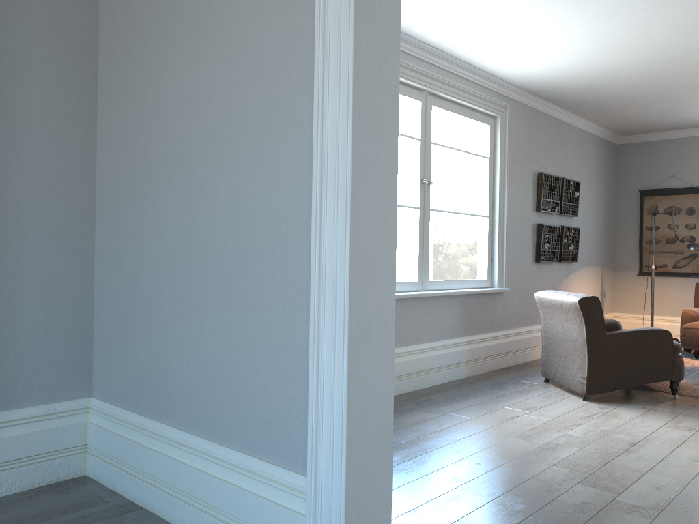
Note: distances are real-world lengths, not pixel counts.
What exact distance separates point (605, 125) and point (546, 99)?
1572 mm

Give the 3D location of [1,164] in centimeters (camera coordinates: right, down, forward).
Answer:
(-149, -40, 260)

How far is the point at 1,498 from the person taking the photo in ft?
8.41

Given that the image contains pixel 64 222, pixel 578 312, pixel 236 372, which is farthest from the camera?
pixel 578 312

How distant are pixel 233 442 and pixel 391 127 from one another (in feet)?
4.03

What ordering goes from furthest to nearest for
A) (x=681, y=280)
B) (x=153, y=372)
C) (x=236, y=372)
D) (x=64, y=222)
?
(x=681, y=280), (x=64, y=222), (x=153, y=372), (x=236, y=372)

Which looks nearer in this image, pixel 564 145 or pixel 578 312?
pixel 578 312

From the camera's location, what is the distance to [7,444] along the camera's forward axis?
259 cm

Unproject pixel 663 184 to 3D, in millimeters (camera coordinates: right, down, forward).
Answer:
(4074, -955, 7862)

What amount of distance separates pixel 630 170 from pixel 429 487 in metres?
6.74

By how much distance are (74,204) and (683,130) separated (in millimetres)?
7443

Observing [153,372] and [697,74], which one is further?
[697,74]

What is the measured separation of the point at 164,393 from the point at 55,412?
660 mm

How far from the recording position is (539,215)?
6508 mm

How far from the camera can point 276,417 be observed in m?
2.01

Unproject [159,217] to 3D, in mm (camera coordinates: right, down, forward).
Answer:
(-791, -167, 2519)

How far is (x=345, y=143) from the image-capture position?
5.89 ft

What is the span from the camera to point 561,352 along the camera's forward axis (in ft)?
16.1

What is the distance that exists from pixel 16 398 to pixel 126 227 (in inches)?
34.9

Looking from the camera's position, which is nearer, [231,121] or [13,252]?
[231,121]

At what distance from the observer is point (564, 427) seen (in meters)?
3.81

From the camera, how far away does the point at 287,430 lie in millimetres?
1977

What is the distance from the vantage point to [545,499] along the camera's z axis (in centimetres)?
265
